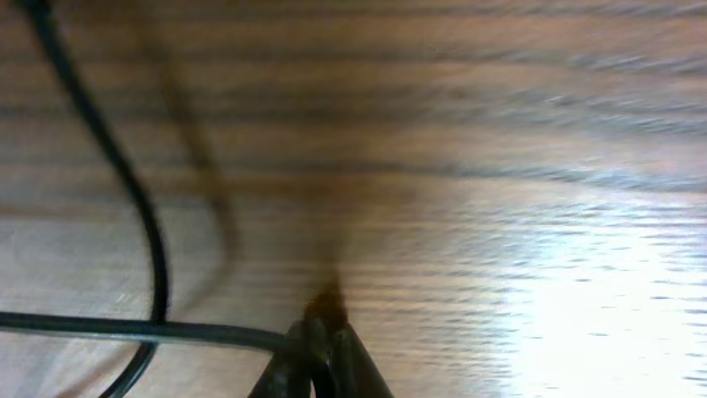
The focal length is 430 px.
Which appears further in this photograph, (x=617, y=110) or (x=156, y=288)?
(x=156, y=288)

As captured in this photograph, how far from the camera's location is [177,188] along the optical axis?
0.287 ft

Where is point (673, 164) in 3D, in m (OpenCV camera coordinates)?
(0.055, -0.006, 0.077)

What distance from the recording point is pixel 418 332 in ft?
0.313

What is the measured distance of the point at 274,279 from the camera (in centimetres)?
9.4

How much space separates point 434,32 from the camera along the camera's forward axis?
2.85 inches

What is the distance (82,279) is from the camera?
0.099m

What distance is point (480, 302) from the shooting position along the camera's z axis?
3.58 inches

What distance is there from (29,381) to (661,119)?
160 mm

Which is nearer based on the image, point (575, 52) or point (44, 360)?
point (575, 52)

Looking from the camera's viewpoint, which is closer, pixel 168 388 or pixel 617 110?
pixel 617 110

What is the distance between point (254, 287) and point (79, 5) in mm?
66

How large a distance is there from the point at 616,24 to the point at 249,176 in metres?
0.069

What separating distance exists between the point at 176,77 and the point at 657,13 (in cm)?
8.2

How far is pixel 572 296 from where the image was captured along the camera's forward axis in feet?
0.291

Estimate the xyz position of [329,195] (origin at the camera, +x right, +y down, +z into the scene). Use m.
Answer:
(-0.005, -0.001, 0.085)

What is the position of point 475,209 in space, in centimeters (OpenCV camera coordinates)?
(2.3, 0.2, 8.4)

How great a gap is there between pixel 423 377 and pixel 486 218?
0.041 m

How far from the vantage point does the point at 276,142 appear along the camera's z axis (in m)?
0.082

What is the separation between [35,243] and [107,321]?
0.025 metres

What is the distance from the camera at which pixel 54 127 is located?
8.5 centimetres
